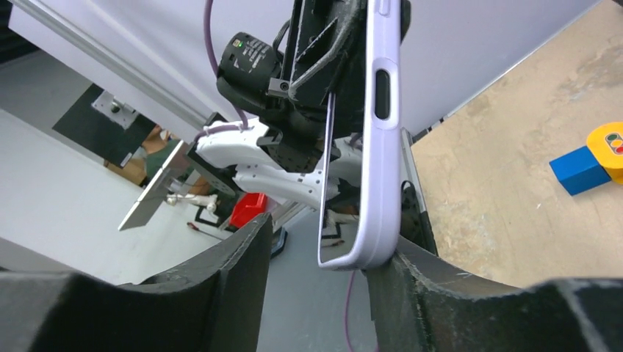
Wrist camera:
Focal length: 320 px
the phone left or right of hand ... right
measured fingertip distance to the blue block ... 13.3 inches
